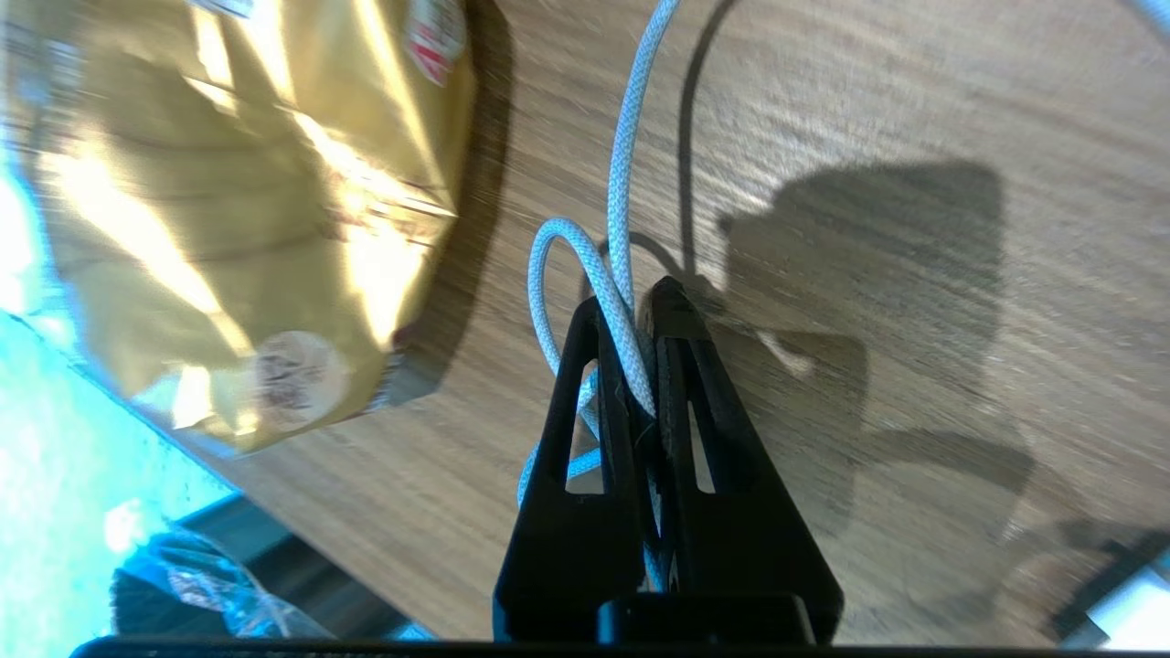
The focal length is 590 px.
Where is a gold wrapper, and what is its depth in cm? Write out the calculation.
Location: (245, 138)
Opposite edges: (45, 226), (451, 226)
Size in pixels = 451 - 45 = 406 px
Real size: about 9.5 cm
Distance from the camera = focal length * real size / size in pixels = 590 * 9.5 / 406 = 13.8 cm
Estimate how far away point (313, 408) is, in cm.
14.9
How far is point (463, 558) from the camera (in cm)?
20.1
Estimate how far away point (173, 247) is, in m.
0.14
